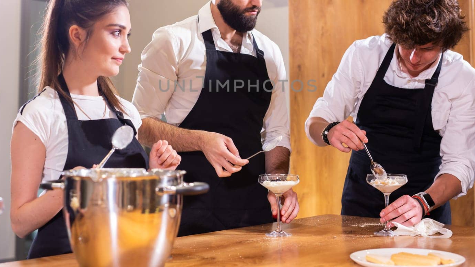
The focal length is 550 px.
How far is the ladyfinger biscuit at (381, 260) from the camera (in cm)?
131.1
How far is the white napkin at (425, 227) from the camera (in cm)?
175.2
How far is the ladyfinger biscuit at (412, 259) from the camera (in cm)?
128.7
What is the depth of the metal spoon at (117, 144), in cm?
171.7
